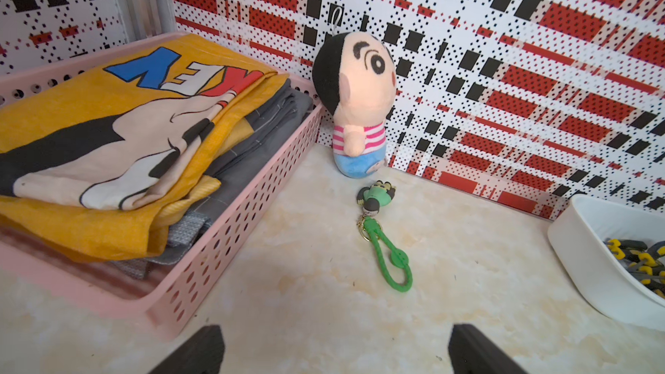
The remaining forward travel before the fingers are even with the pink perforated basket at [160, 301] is 0.048 metres.
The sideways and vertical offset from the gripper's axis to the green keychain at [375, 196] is 0.054 metres right and 0.071 metres down.
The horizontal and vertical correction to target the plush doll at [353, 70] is 0.019 metres right and 0.072 metres up.
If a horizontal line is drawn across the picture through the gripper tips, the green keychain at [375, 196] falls above it.
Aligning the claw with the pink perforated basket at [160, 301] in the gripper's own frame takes 0.106 metres left and 0.037 metres down.
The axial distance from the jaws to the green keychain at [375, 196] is 0.240 metres.
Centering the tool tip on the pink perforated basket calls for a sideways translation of 0.106 metres left.
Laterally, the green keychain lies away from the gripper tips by 0.054 metres right.
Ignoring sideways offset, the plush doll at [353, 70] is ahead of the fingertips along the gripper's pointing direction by 0.243 metres.
